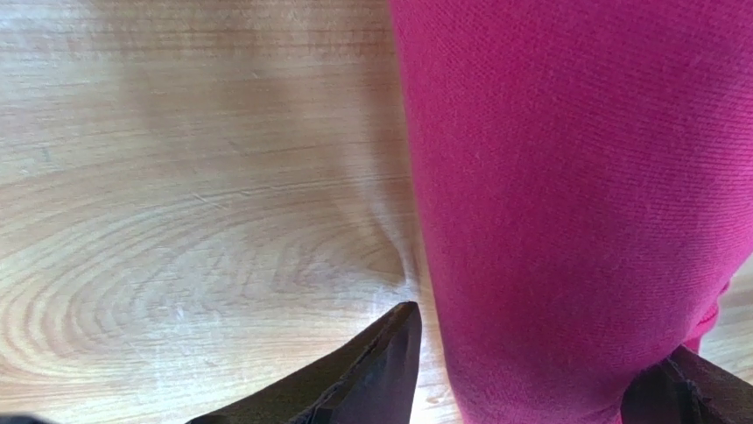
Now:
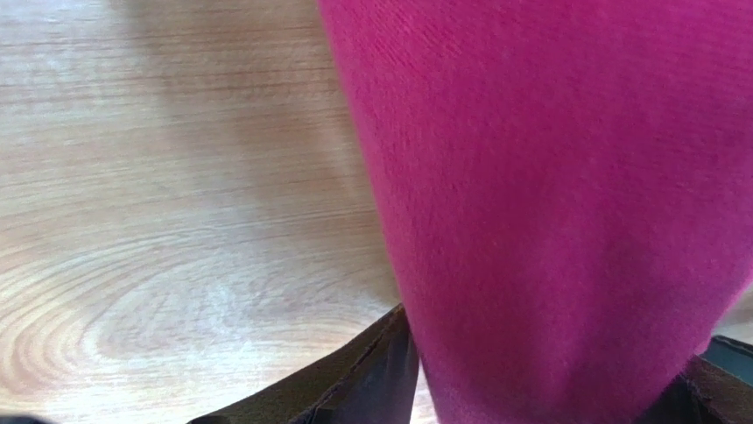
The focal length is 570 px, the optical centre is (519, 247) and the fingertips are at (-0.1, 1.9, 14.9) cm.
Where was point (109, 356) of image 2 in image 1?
[157, 320]
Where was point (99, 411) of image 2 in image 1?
[139, 380]
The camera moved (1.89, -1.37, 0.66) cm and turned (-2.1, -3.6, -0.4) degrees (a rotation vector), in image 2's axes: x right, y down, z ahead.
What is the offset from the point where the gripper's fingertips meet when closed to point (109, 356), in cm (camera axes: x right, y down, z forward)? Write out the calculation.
Same point in image 1: (157, 320)
Lens distortion: small
Corrected for the turn = (157, 320) rotated by (2.1, 3.6, 0.4) degrees = (206, 294)
Disparity in x = 206 − 109 = 97 px
Pixels from centre = 206 − 519 = -313 px
Depth = (focal length × move right − pixels from centre × move ahead) ÷ disparity = (570 × 1.89 − (-313) × 0.66) ÷ 97 = (1077.3 − (-206.58)) ÷ 97 = 1283.88 ÷ 97 = 13.2 cm
Right of the camera = (x − centre x) × depth ÷ focal length = (109 − 519) × 13.2 ÷ 570 = -9.5 cm
Down from the camera = (y − centre y) × depth ÷ focal length = (356 − 247) × 13.2 ÷ 570 = 2.5 cm
Offset = (right, down, depth) − fingertips = (-9.5, 2.5, 13.2) − (-0.1, 1.9, 14.9) = (-9.4, 0.6, -1.7) cm
Between the fingers? no
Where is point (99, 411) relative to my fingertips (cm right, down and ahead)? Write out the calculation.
Same point in image 1: (139, 380)
Lens distortion: small
Corrected for the turn = (139, 380) rotated by (2.1, 3.6, 0.4) degrees = (191, 351)
Disparity in x = 191 − 99 = 92 px
Pixels from centre = 191 − 519 = -328 px
Depth = (focal length × move right − pixels from centre × move ahead) ÷ disparity = (570 × 1.89 − (-328) × 0.66) ÷ 92 = (1077.3 − (-216.48)) ÷ 92 = 1293.78 ÷ 92 = 14.1 cm
Right of the camera = (x − centre x) × depth ÷ focal length = (99 − 519) × 14.1 ÷ 570 = -10.4 cm
Down from the camera = (y − centre y) × depth ÷ focal length = (411 − 247) × 14.1 ÷ 570 = 4.1 cm
Offset = (right, down, depth) − fingertips = (-10.4, 4.1, 14.1) − (-0.1, 1.9, 14.9) = (-10.3, 2.2, -0.8) cm
Between the fingers? no
